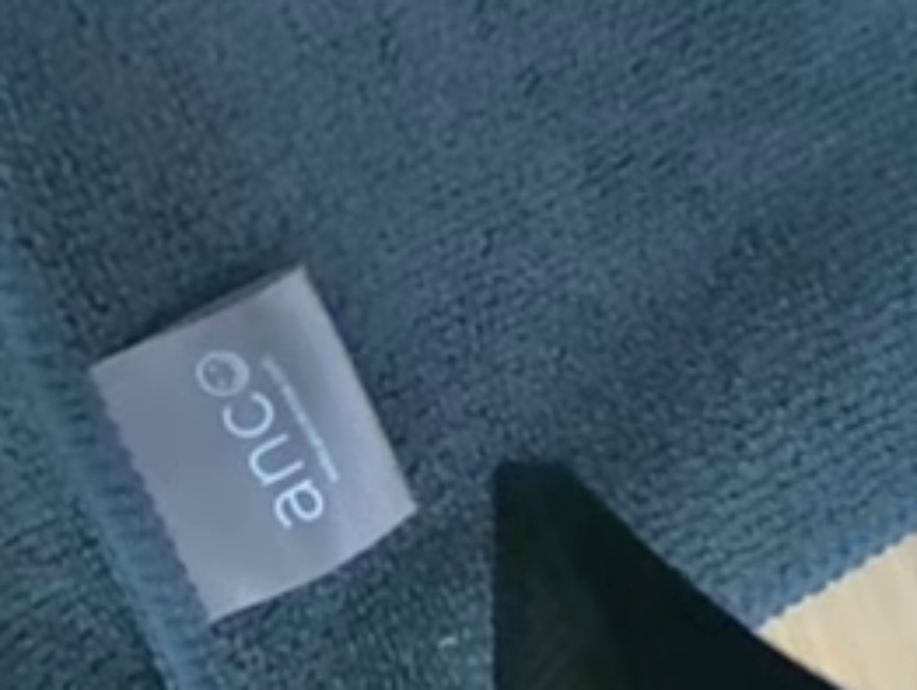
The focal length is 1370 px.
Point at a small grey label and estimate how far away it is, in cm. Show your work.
Pixel: (246, 415)
Edges: (194, 315), (322, 572)
Size in pixels = sqrt((322 - 194)^2 + (572 - 315)^2) = 287 px
True size: about 3.2 cm
Distance from the camera = focal length * true size / size in pixels = 1370 * 3.2 / 287 = 15.3 cm
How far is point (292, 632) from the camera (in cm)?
14.9
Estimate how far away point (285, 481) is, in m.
0.144
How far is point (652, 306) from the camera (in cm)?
16.1
